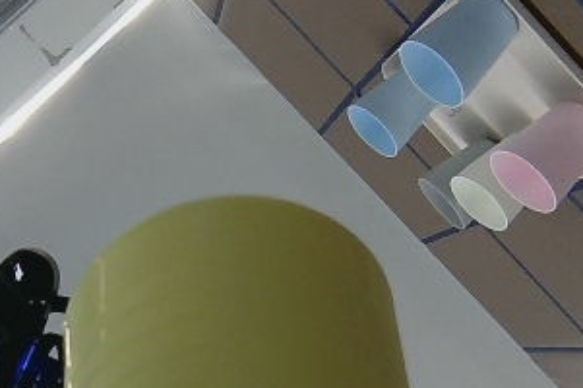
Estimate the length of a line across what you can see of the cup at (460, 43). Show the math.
Physical size ≈ 6.5 cm
Edges: (436, 19), (488, 71)
Size in pixels = √((488 − 436)² + (71 − 19)²) = 74 px
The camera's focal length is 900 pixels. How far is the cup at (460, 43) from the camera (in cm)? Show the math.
Depth = focal length × physical size ÷ size in pixels = 900 × 6.5 ÷ 74 = 79.1 cm
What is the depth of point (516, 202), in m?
0.919
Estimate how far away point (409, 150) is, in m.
1.202
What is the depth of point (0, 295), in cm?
52.6
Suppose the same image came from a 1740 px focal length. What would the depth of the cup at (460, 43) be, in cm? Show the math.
Depth = focal length × physical size ÷ size in pixels = 1740 × 6.5 ÷ 74 = 152.8 cm
